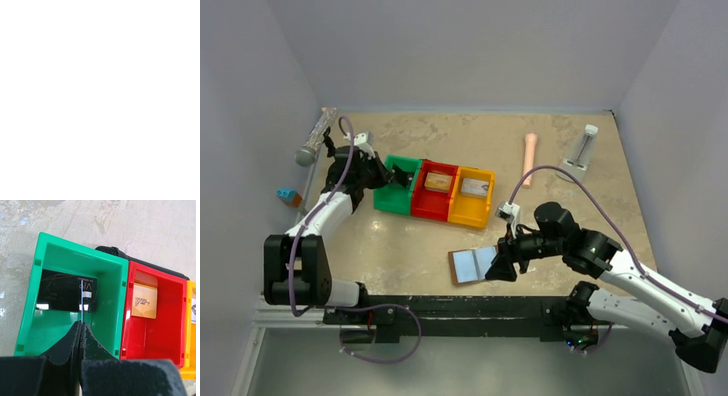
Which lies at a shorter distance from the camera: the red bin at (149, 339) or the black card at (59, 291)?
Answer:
black card
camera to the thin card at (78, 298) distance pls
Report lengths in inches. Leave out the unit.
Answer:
9.3
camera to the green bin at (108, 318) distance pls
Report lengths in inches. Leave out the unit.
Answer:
8.7
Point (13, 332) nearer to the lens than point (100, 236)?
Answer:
yes
